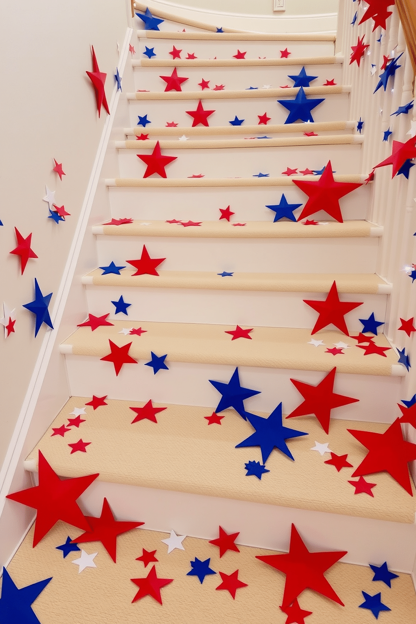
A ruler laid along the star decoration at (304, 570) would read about 0.25 metres.
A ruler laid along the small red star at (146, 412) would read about 0.11 metres.
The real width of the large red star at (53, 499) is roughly 0.25 metres.
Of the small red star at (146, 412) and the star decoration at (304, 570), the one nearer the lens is the star decoration.
